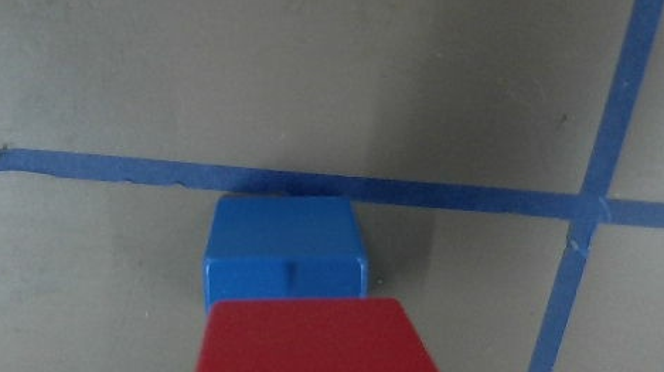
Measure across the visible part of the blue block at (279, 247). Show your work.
Physical span ~ 4.8 cm
Edge pixels: (205, 254), (361, 241)
Span in pixels = sqrt((361 - 205)**2 + (254 - 241)**2) = 157 px
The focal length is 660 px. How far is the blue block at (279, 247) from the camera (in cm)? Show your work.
Distance = focal length * physical span / span in pixels = 660 * 4.8 / 157 = 20.2 cm
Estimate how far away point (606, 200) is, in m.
0.236
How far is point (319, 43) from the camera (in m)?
0.217
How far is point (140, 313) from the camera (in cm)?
25.9
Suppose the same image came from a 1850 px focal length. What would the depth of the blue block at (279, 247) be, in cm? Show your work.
Distance = focal length * physical span / span in pixels = 1850 * 4.8 / 157 = 56.6 cm
